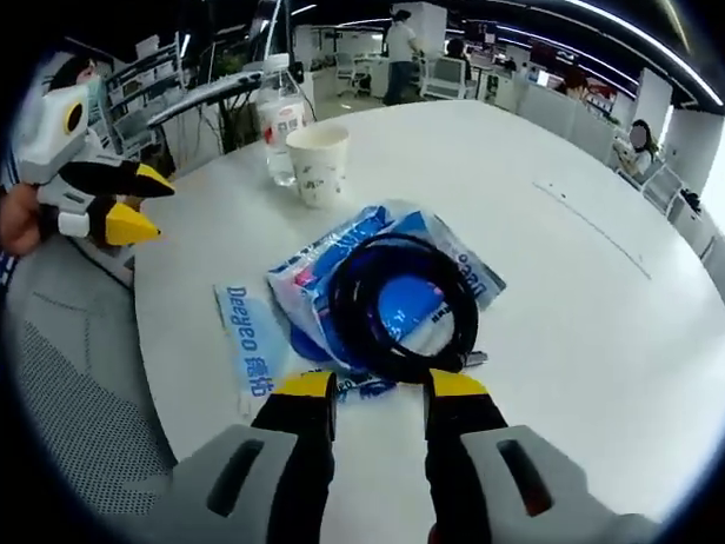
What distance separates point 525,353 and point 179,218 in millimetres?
434

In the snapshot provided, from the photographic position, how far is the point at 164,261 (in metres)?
0.228

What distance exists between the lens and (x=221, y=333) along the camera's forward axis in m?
0.178

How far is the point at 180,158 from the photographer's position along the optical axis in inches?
48.24

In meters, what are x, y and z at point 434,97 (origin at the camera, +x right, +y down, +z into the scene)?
(0.791, -1.940, 2.183)

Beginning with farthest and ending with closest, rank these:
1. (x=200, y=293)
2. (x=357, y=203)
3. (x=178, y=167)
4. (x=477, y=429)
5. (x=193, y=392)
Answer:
1. (x=178, y=167)
2. (x=357, y=203)
3. (x=200, y=293)
4. (x=193, y=392)
5. (x=477, y=429)

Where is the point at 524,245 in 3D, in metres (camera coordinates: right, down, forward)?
(0.184, -0.029, 0.239)

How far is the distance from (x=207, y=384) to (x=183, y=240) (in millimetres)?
190

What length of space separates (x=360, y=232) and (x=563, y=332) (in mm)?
213

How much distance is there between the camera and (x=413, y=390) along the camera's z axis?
0.153m

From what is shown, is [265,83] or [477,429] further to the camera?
[265,83]

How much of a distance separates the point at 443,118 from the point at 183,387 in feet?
2.366

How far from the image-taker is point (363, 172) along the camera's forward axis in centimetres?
32.9

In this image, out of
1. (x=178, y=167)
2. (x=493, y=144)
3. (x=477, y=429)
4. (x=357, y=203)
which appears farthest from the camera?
(x=178, y=167)

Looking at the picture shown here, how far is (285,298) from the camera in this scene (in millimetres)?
167

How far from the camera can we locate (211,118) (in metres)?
1.154

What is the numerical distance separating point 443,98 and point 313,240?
9.205ft

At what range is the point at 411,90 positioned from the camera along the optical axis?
2835mm

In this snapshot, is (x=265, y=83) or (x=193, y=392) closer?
(x=193, y=392)

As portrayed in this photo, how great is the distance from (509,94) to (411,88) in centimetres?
244.3

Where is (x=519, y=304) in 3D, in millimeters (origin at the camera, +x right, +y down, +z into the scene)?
(142, 31, 192)

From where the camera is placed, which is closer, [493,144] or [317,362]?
[317,362]

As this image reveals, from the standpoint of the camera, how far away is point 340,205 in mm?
281
